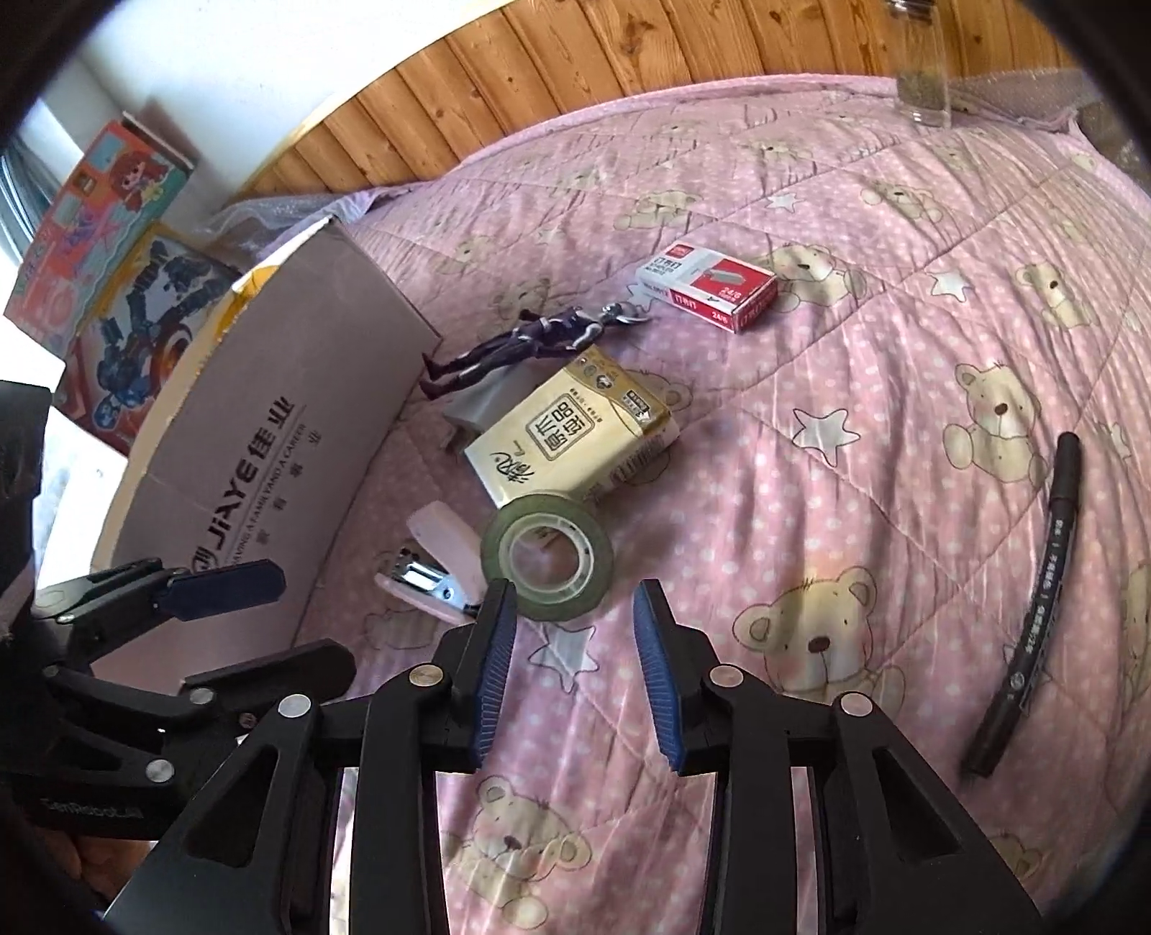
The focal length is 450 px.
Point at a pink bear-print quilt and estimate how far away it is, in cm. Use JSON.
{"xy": [841, 514], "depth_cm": 13.5}
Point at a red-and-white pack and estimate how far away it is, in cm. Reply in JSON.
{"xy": [717, 287], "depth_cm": 18.8}
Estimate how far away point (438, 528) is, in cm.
18.0
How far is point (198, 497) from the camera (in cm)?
16.3
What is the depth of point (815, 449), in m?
0.150
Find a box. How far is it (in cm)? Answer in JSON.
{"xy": [589, 426], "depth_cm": 16.7}
